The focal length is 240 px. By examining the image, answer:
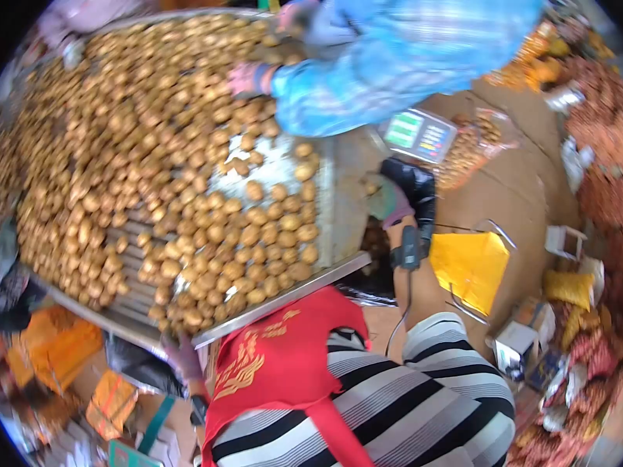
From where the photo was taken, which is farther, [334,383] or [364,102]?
[364,102]

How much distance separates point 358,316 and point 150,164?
1.960ft

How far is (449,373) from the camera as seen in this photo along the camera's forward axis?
17.4 centimetres

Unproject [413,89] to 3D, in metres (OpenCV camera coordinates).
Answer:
(0.127, -0.188, 0.247)

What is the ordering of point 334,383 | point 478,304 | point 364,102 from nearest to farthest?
point 334,383
point 364,102
point 478,304

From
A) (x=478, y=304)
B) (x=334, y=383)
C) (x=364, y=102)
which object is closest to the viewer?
(x=334, y=383)

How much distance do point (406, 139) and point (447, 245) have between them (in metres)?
0.577

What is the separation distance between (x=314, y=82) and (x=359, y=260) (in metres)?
0.384

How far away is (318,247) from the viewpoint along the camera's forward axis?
0.554 metres

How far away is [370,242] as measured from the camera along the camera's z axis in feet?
2.932

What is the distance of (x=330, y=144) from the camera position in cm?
55.2

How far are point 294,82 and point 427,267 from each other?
1.282ft

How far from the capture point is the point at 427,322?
0.924ft

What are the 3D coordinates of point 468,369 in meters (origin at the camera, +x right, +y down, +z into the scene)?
(0.153, 0.132, 0.170)

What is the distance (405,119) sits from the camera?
0.578m

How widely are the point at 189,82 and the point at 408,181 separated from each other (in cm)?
73.2

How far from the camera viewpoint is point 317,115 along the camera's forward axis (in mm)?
378

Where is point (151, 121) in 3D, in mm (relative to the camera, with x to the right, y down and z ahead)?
(-394, -279, 444)

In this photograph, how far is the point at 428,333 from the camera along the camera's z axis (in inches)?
10.53

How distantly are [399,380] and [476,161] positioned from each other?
1.067 m

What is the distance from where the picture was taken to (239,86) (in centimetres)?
43.5
